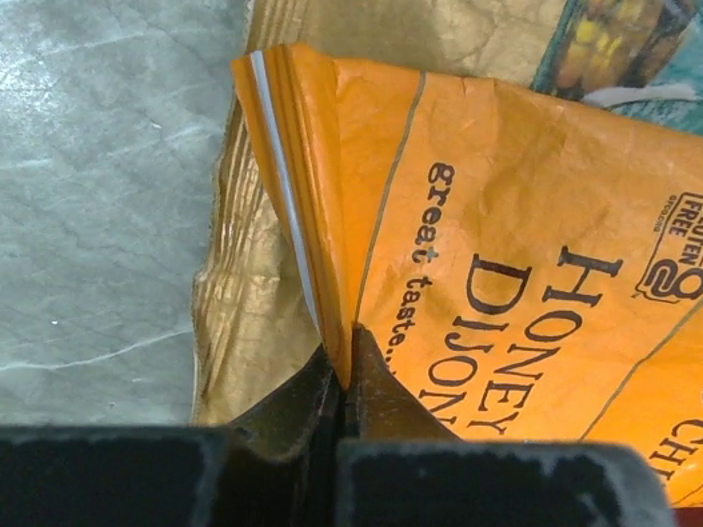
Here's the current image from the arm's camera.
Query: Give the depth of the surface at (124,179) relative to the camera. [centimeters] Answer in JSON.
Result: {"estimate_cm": 14.0}
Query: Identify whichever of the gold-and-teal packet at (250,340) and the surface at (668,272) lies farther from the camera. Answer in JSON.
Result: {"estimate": "gold-and-teal packet at (250,340)"}
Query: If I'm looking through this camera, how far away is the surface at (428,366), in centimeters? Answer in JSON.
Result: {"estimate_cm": 15.8}
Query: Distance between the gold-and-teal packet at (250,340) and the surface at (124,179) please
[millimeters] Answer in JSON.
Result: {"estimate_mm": 62}
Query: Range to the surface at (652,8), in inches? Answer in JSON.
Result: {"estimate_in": 5.1}
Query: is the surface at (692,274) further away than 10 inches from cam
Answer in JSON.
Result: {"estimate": false}
